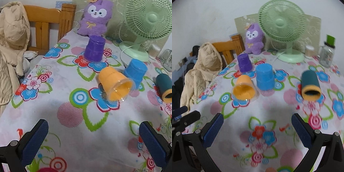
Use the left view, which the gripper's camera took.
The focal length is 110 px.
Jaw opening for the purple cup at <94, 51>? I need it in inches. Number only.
2.3
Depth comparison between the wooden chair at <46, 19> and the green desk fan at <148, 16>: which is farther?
wooden chair
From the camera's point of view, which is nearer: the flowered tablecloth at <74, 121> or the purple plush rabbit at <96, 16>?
flowered tablecloth
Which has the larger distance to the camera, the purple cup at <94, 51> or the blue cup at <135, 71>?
purple cup
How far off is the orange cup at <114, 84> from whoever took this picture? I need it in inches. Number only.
9.2
